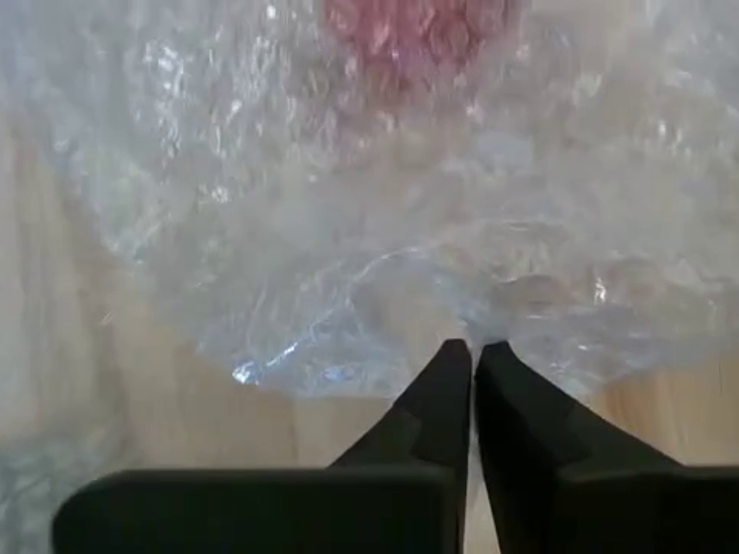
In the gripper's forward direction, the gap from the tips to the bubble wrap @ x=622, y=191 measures 5.2 inches.
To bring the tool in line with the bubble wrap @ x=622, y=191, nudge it right.
